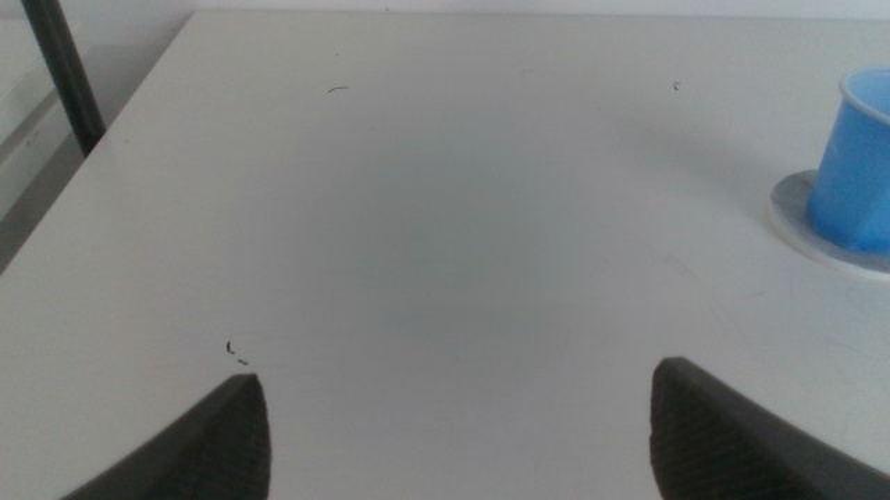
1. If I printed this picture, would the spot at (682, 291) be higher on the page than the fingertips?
Yes
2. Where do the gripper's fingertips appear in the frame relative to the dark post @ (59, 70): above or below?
Below
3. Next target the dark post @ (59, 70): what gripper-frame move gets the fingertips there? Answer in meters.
Left 0.235 m / up 0.031 m / forward 0.298 m
